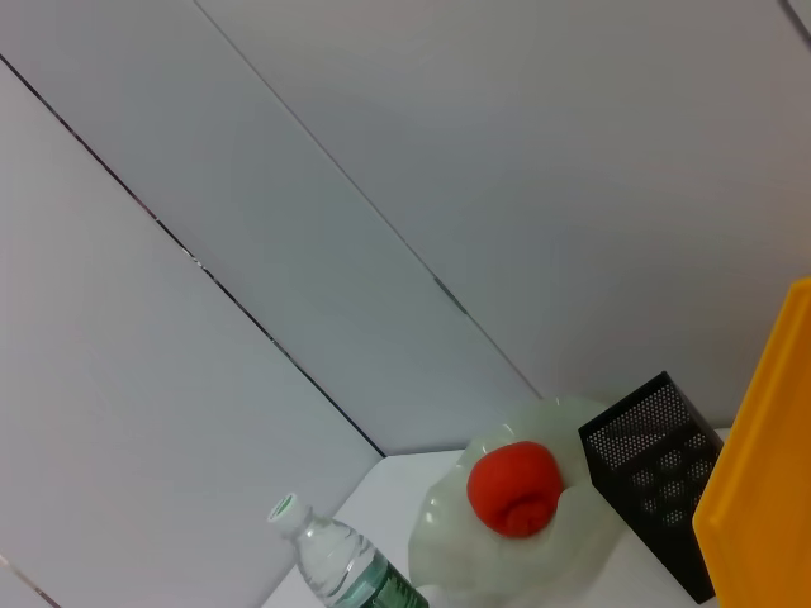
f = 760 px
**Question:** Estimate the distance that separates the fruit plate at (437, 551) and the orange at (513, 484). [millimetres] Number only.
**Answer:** 96

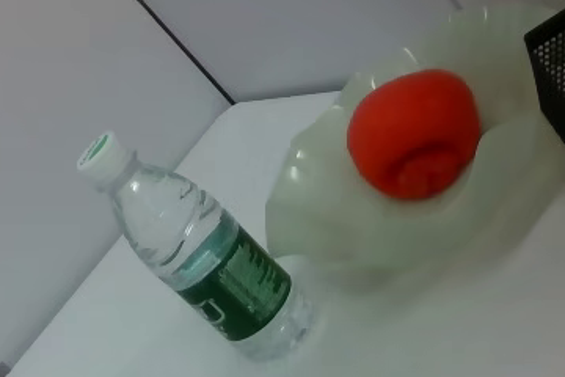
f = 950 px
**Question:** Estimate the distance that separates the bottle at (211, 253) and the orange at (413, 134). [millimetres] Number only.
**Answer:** 150

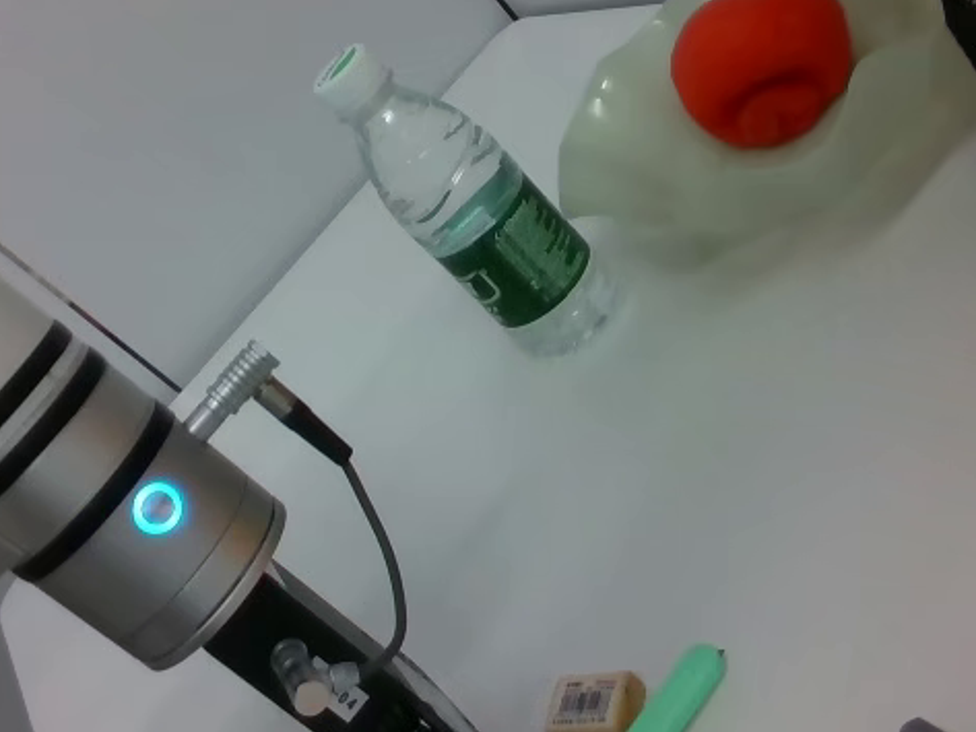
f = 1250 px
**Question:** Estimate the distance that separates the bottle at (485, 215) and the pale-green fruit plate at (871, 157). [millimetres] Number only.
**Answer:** 171

